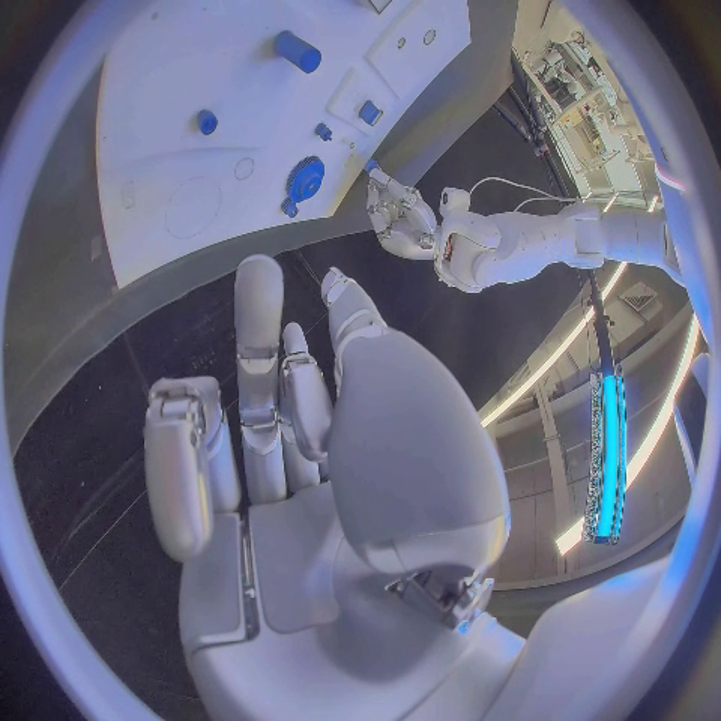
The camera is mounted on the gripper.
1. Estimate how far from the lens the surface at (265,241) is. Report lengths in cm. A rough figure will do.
Approximately 30 centimeters.
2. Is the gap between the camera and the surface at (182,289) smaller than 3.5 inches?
No.
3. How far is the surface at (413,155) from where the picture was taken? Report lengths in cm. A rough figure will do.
Approximately 41 centimeters.
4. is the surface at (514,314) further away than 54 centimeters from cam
Yes.
